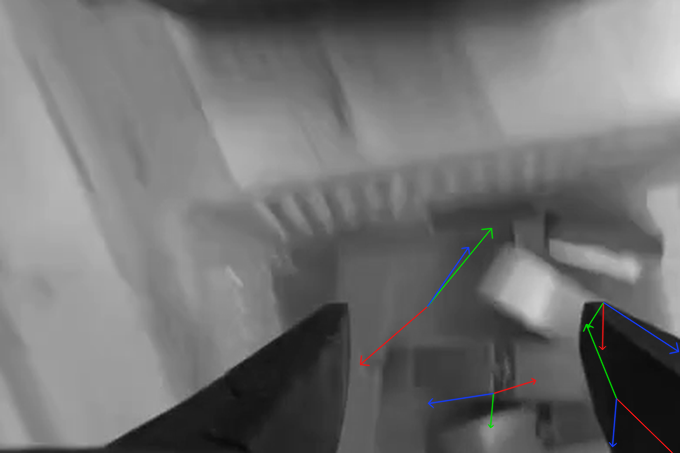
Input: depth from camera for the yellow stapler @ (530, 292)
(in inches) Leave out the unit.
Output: 6.7
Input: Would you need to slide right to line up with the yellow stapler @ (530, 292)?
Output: Yep.
